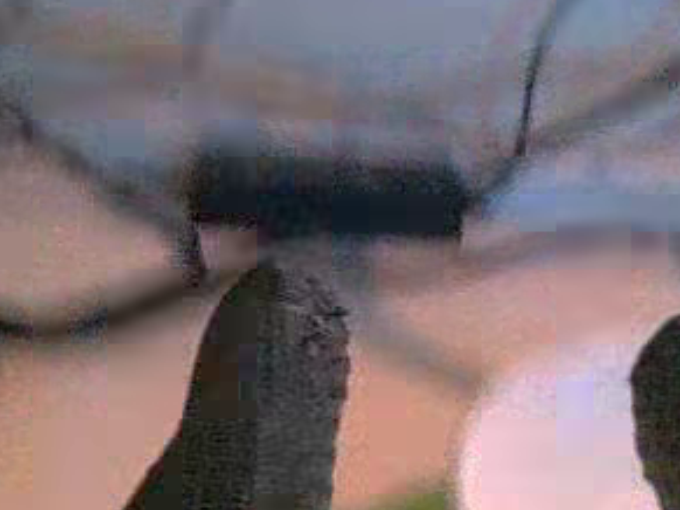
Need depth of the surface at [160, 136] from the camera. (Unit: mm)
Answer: 491 millimetres or so.
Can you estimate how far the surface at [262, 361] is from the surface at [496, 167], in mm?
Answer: Approximately 414 millimetres.
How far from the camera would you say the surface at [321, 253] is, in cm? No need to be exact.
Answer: Around 46 centimetres.
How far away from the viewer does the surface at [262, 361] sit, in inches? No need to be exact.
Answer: I'd say 3 inches.
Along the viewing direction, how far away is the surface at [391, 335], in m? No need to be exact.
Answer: Roughly 0.40 metres.
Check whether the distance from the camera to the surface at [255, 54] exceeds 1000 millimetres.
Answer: Nope
